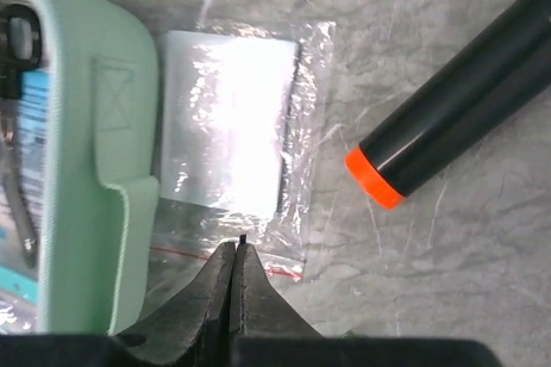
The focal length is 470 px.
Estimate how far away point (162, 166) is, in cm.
26.1
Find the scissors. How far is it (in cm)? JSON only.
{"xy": [4, 66], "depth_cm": 24.5}
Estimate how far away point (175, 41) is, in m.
0.245
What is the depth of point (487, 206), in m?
0.221
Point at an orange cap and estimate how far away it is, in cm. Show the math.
Pixel: (361, 168)
Edges: (349, 154), (395, 205)
Size in pixels = √((395 - 349)² + (205 - 154)²) = 69 px
True size ≈ 3.0 cm
Depth = focal length × true size / size in pixels = 470 × 3.0 / 69 = 20.4 cm
